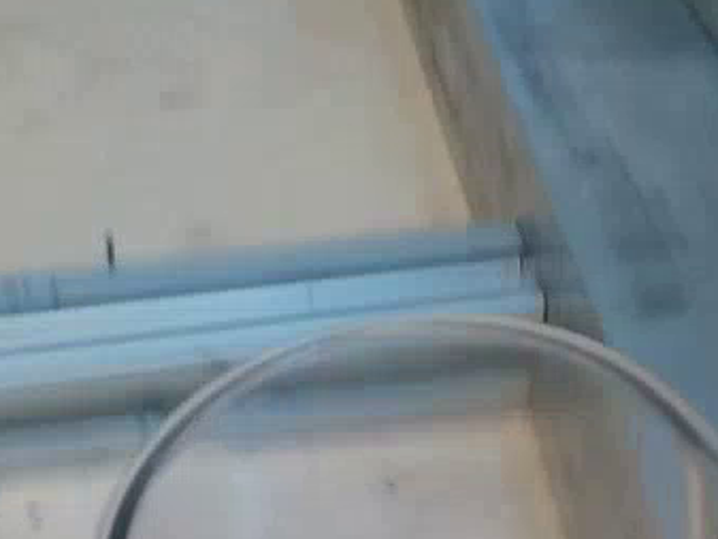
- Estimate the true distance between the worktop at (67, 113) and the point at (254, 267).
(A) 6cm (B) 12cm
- B
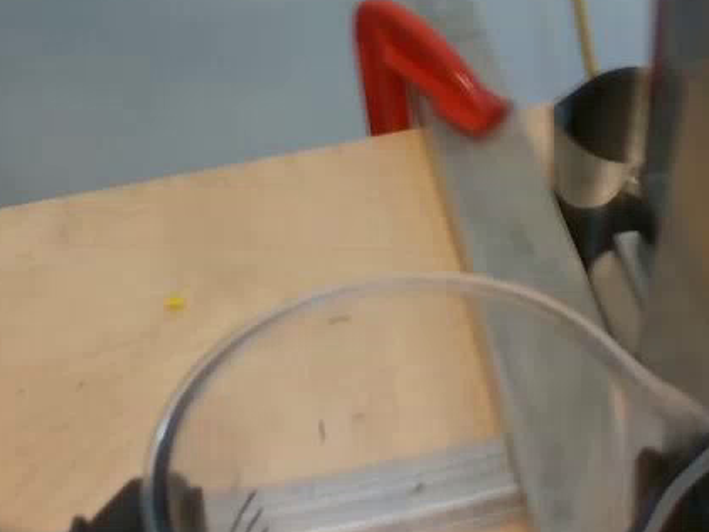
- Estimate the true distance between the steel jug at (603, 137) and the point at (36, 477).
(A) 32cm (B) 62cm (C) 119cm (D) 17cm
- A
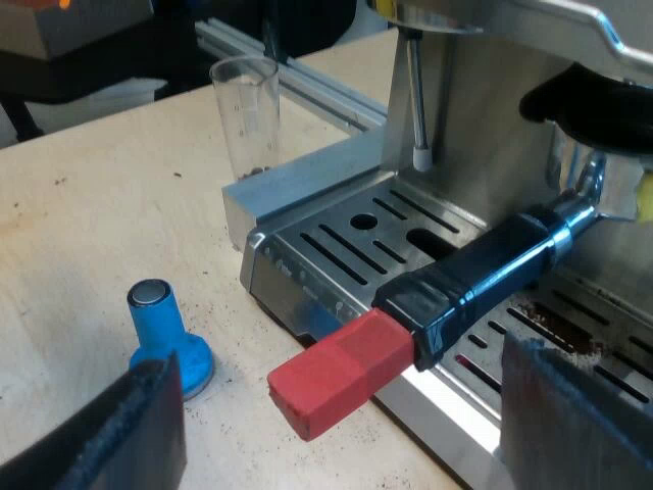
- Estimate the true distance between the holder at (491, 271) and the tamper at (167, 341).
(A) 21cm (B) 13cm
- A
